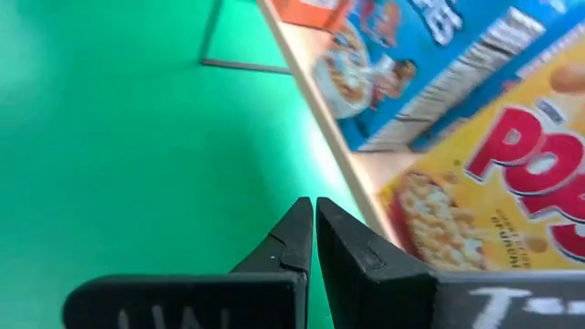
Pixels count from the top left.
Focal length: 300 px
The spot at (x=288, y=109) lies at roughly 41.8 centimetres from the camera.
The spot at (x=31, y=73) lies at roughly 27.2 centimetres from the camera.
The spot at (x=564, y=237) lies at roughly 10.0 centimetres from the camera.
The spot at (x=379, y=18) lies at roughly 15.9 centimetres from the camera.
